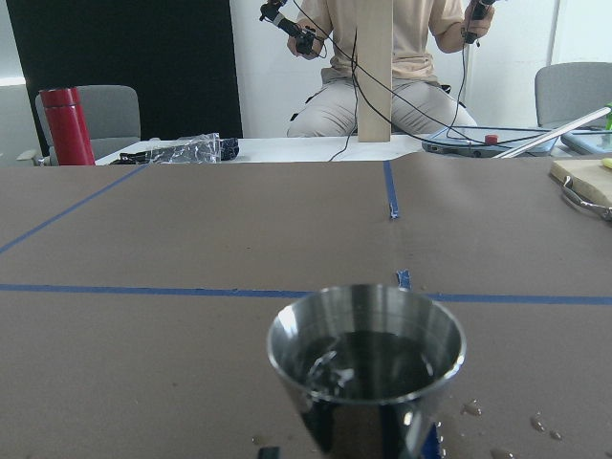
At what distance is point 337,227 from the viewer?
1.532 ft

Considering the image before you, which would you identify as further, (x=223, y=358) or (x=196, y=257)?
(x=196, y=257)

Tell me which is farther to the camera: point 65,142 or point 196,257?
point 65,142

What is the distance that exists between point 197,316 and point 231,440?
0.120 m

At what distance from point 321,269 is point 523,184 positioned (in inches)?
12.84

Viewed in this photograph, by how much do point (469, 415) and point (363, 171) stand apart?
0.458 metres

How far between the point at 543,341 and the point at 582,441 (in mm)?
77

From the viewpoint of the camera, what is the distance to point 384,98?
1243mm

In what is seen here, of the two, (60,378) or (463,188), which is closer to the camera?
(60,378)

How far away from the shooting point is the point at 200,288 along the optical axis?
0.365 metres

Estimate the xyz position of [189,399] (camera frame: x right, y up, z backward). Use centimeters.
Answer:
(-6.6, -9.5, -25.2)

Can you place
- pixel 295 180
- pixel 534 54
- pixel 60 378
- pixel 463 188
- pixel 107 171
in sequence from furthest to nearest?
pixel 534 54
pixel 107 171
pixel 295 180
pixel 463 188
pixel 60 378

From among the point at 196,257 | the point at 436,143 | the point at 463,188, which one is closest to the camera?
the point at 196,257

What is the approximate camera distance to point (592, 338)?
28.1 cm

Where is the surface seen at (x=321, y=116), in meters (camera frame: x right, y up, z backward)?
(0.051, 0.387, -1.486)

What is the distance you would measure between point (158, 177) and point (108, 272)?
305 millimetres

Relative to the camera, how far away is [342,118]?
4.928 feet

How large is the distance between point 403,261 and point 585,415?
187 millimetres

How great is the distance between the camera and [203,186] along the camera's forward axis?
0.624 meters

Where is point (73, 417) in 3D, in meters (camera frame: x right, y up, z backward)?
(-0.129, -0.102, -0.244)

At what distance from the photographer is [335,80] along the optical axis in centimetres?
167.6

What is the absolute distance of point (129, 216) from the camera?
53.0cm

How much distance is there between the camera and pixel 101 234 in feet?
1.580
